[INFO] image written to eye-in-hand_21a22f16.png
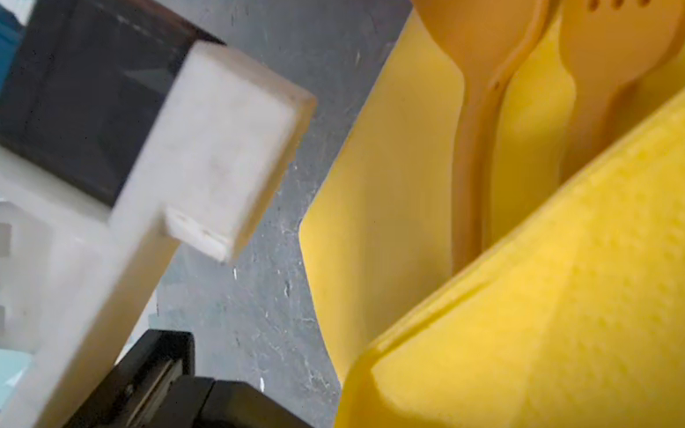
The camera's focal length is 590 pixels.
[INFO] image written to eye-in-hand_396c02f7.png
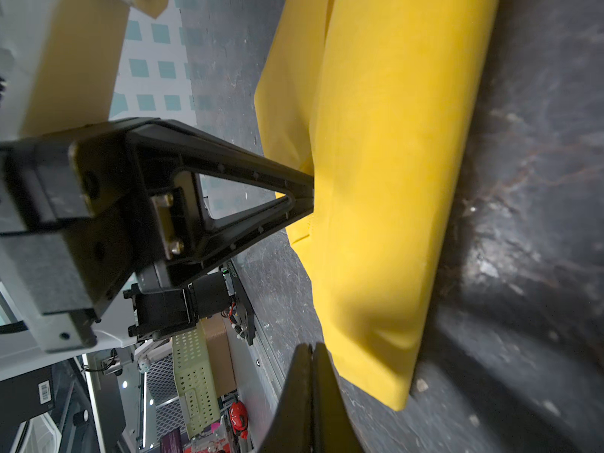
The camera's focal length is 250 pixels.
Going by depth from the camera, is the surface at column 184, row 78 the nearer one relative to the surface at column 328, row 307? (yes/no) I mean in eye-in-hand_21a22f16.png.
yes
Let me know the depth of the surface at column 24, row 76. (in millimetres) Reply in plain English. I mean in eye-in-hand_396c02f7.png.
Its depth is about 79 mm.
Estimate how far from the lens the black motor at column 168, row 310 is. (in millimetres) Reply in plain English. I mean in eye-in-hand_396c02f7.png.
Maybe 369 mm.
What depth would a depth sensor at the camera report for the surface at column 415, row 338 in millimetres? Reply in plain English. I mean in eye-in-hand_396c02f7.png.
The camera is 83 mm from the surface at column 415, row 338.
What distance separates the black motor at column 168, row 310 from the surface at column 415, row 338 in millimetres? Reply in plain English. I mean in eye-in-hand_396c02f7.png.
Approximately 371 mm.
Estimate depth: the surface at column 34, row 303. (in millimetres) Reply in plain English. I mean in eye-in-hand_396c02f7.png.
Estimated at 83 mm.
